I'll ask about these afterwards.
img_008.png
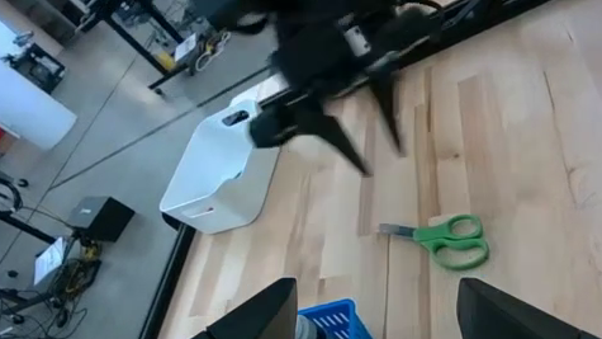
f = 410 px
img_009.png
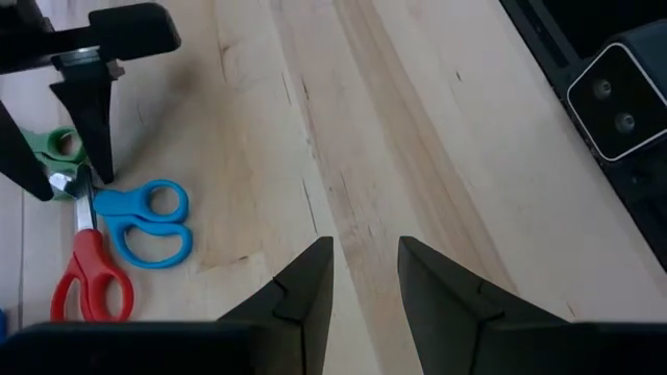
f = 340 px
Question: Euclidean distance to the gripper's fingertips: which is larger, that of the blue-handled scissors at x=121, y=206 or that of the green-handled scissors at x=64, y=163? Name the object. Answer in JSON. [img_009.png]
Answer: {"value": "green-handled scissors"}

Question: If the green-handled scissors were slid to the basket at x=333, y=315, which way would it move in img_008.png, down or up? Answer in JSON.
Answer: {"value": "down"}

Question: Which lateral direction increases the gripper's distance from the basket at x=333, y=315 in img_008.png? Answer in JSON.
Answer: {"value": "right"}

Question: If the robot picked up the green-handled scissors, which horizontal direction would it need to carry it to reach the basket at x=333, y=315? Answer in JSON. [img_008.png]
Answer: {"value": "left"}

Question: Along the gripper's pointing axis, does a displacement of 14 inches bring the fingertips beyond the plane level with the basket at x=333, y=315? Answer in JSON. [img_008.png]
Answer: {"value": true}

